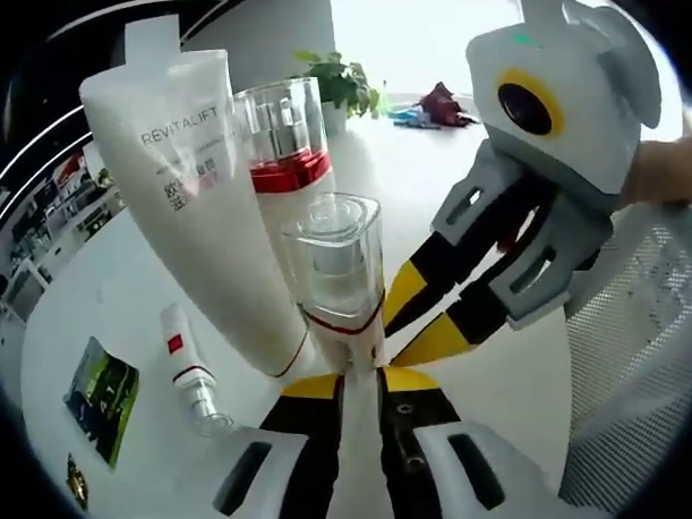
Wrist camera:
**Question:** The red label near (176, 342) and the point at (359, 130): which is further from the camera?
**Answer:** The point at (359, 130) is further away.

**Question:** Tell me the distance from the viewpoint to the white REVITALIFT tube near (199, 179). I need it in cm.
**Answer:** Depth: 6.4 cm.

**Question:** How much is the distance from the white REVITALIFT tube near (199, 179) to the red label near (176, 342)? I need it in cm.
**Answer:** Roughly 14.9 cm.

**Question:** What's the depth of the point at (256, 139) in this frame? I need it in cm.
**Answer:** 8.9 cm, roughly.

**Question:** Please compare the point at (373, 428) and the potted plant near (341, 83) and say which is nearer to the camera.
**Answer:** That would be the point at (373, 428).

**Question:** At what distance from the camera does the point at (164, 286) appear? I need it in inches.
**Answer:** The point at (164, 286) sits about 9.5 in away.

